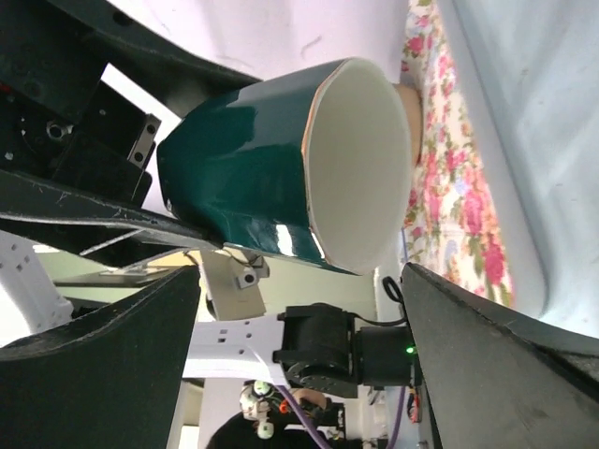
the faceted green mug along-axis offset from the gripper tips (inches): 0.3
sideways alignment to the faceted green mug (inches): 0.1 to the left
